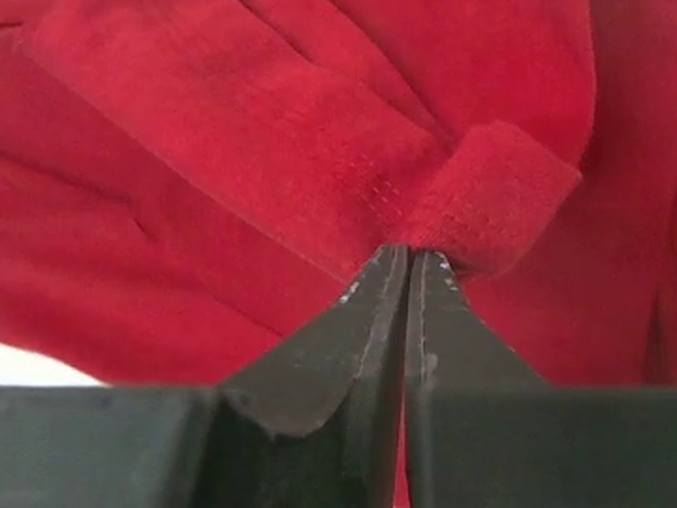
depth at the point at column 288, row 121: 23.6 cm
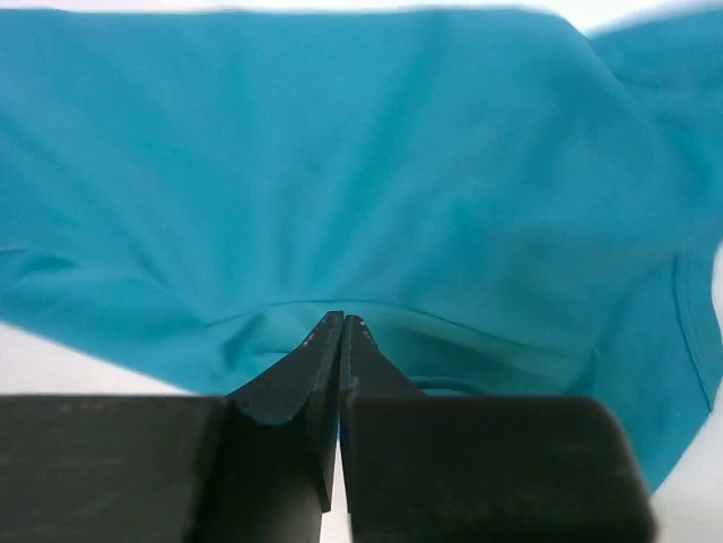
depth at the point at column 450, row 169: 18.6 cm
